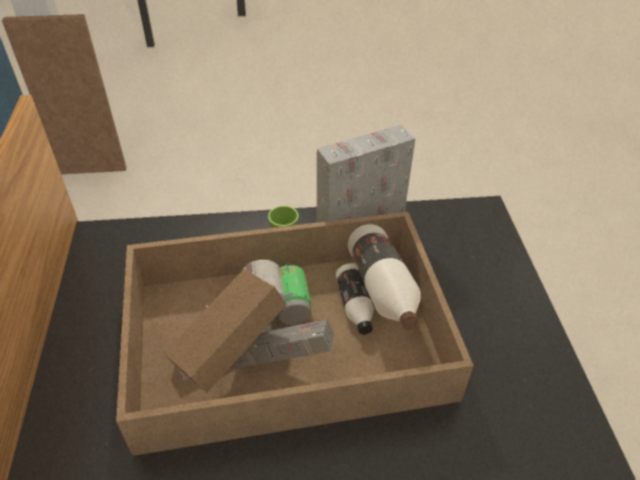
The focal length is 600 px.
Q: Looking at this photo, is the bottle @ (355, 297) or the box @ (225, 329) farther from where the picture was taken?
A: the bottle
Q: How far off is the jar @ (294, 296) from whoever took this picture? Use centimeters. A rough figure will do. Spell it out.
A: one hundred twenty centimetres
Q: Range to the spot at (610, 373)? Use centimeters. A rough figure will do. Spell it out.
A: two hundred twenty-three centimetres
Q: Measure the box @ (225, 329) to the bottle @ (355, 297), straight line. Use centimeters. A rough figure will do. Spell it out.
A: thirty centimetres
